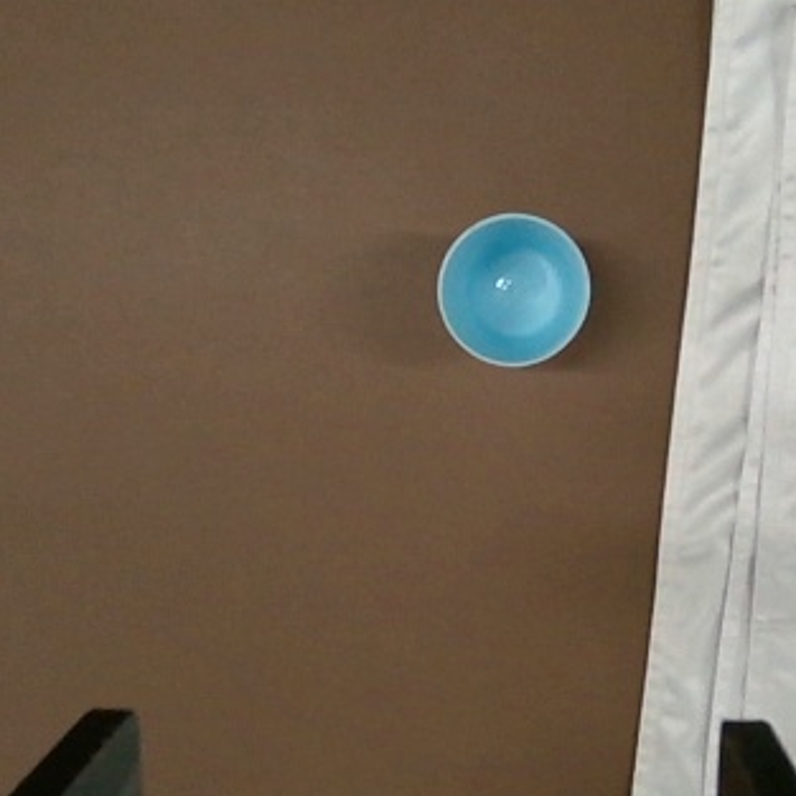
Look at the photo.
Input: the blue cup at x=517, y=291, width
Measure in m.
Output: approximately 0.08 metres
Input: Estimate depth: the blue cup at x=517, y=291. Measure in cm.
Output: approximately 57 centimetres
